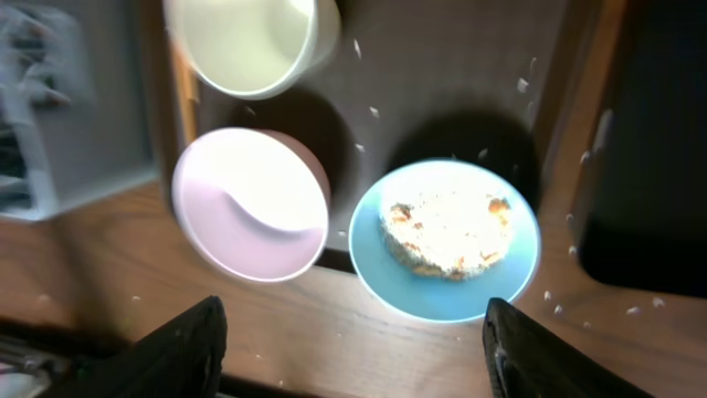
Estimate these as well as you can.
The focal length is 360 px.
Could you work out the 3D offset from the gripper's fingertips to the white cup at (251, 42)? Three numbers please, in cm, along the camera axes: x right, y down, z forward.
(-6.1, -13.0, 12.5)
